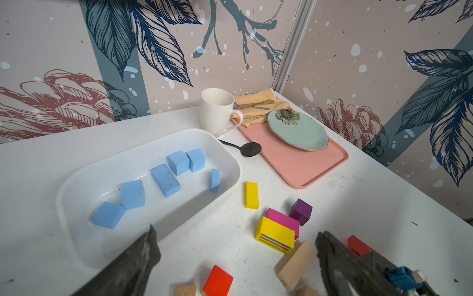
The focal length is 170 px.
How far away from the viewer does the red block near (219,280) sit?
around 21.2 cm
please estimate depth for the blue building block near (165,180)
around 31.1 cm
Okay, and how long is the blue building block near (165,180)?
around 6.3 cm
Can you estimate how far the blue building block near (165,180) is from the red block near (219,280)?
around 17.9 cm
